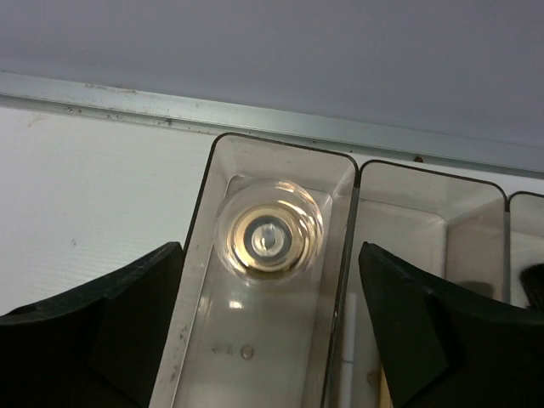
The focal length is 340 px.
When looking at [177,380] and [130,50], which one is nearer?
[177,380]

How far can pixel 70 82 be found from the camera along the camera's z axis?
275 mm

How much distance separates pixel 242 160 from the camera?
21.4cm

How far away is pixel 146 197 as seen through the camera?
0.234 m

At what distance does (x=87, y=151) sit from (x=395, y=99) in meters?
0.226

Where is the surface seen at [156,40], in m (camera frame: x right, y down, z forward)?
(-0.074, -0.107, 0.219)

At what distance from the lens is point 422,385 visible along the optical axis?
86mm

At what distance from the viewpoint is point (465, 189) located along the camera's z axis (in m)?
0.193

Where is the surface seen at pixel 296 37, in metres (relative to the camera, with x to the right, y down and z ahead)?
(0.016, -0.098, 0.197)

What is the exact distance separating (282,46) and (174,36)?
0.228 ft

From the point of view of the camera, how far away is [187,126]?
261mm

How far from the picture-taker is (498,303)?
0.262ft

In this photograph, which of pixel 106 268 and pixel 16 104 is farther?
pixel 16 104

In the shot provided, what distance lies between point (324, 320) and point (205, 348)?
76 millimetres

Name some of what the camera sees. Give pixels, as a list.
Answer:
- glass bottle (270, 237)

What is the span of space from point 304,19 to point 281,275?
142mm

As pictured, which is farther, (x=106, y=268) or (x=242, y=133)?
(x=242, y=133)

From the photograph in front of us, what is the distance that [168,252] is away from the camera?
132 millimetres
